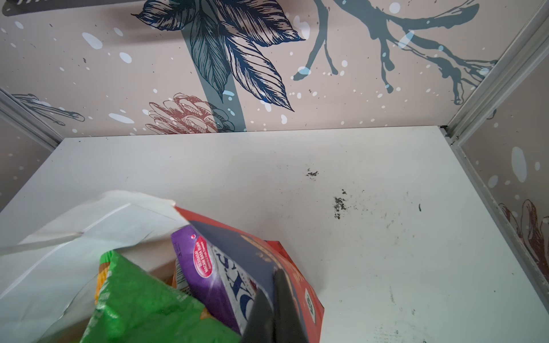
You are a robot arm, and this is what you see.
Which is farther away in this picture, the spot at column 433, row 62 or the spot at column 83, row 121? spot at column 83, row 121
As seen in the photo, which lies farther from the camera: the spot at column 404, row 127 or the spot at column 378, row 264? spot at column 404, row 127
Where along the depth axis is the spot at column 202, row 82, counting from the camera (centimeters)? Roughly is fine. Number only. 47
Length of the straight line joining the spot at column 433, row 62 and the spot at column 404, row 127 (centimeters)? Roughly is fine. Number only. 15
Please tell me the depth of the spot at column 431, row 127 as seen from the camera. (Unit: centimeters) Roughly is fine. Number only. 50
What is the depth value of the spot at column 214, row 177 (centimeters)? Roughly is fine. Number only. 48
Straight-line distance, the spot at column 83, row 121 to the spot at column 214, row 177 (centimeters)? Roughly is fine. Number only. 47
